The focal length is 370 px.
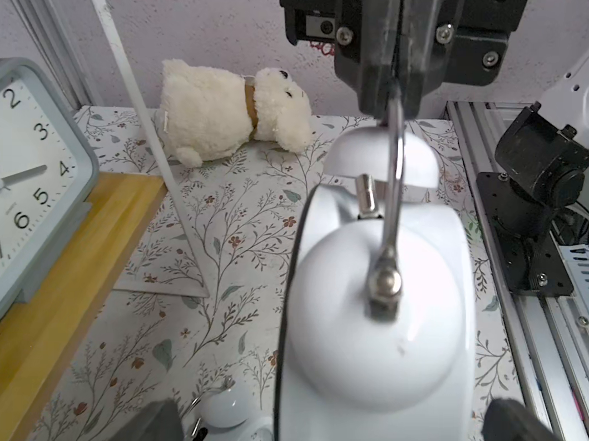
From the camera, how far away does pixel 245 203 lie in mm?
535

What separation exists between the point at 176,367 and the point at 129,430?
323 millimetres

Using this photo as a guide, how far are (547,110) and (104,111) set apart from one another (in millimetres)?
716

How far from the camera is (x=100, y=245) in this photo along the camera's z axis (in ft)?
0.94

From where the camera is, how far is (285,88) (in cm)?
57.4

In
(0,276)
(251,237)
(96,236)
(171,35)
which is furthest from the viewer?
(171,35)

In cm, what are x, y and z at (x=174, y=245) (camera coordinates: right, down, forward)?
(-14.6, 2.8, 49.5)

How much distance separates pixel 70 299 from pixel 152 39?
62.0cm

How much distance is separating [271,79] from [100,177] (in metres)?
0.32

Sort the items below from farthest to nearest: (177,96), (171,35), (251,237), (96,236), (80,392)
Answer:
(171,35)
(177,96)
(251,237)
(80,392)
(96,236)

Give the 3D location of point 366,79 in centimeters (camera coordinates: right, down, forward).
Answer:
(1.9, -3.5, 9.6)

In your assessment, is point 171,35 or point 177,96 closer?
point 177,96

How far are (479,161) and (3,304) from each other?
1.894 ft

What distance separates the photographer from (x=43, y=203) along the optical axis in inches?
11.06

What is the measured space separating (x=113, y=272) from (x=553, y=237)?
0.48 metres

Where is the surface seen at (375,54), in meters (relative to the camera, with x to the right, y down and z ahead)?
(0.021, -0.040, 0.093)

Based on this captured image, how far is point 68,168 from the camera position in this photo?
0.30m

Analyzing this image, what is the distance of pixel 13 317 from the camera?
24.9 cm

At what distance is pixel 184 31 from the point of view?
712 mm

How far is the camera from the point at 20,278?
0.835 ft

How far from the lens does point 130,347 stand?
16.10 inches

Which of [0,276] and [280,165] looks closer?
[0,276]

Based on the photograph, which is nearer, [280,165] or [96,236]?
[96,236]
